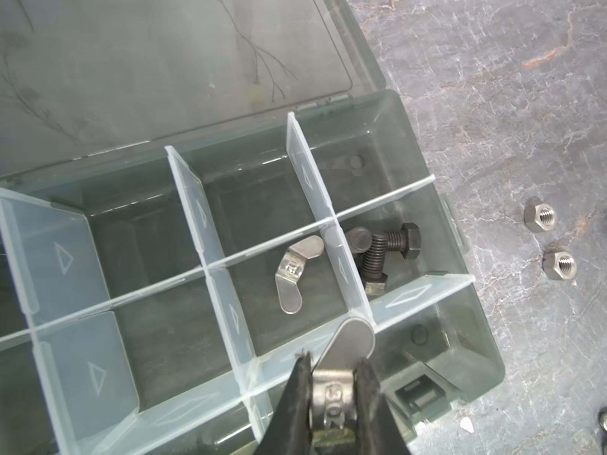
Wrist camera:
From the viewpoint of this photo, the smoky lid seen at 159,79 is 20.5 centimetres away.
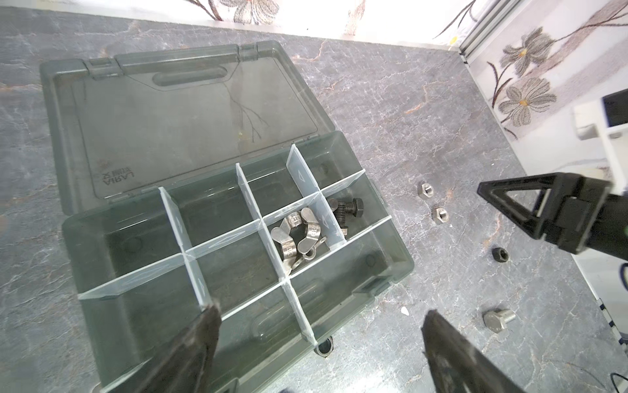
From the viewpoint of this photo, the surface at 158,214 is 24.2 centimetres away.
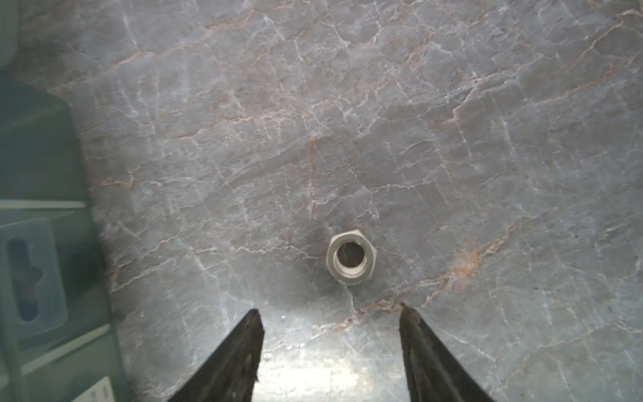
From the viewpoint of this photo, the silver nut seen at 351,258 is 12.0 centimetres away.
